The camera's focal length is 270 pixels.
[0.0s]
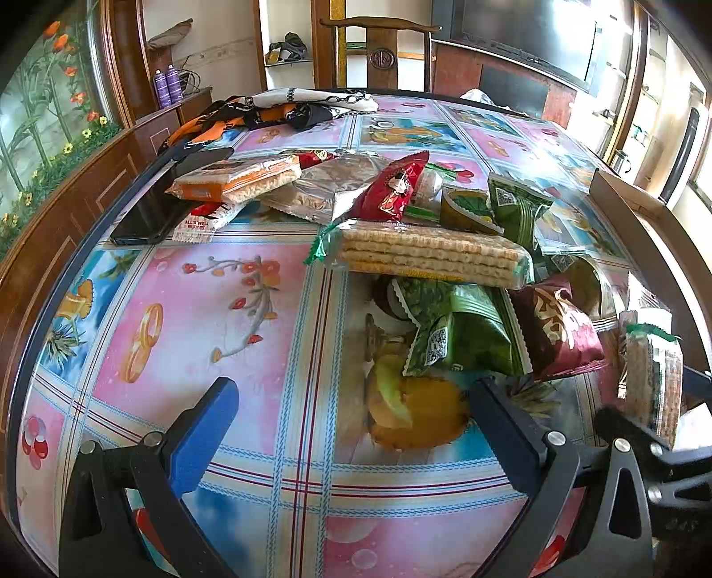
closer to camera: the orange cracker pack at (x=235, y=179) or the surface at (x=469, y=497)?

surface at (x=469, y=497)

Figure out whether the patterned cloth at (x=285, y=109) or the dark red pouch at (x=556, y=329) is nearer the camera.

dark red pouch

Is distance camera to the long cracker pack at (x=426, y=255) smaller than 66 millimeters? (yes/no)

no

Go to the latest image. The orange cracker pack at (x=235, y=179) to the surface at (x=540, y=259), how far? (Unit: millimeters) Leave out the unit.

194

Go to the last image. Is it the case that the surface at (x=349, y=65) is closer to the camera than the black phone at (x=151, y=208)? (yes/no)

no

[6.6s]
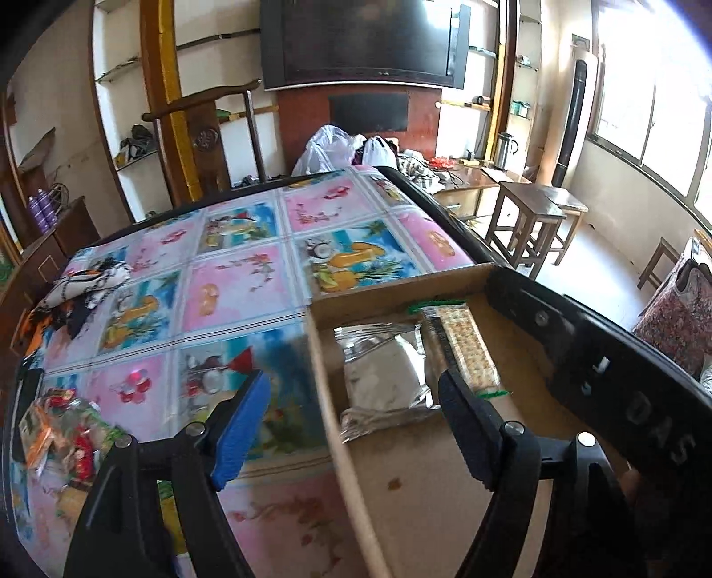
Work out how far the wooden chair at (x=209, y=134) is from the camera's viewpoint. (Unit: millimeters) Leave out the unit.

763

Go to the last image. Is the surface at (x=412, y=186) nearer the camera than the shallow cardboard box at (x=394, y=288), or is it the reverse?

shallow cardboard box at (x=394, y=288)

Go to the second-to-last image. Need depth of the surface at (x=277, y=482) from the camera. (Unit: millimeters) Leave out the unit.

89

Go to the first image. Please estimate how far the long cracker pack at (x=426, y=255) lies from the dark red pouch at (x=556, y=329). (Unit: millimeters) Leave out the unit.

68

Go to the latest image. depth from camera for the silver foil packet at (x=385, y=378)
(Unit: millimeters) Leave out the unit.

196

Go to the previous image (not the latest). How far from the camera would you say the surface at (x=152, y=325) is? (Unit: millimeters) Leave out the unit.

132

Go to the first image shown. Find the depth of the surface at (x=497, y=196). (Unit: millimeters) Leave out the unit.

146

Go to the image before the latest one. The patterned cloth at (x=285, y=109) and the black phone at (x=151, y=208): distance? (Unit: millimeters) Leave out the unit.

241

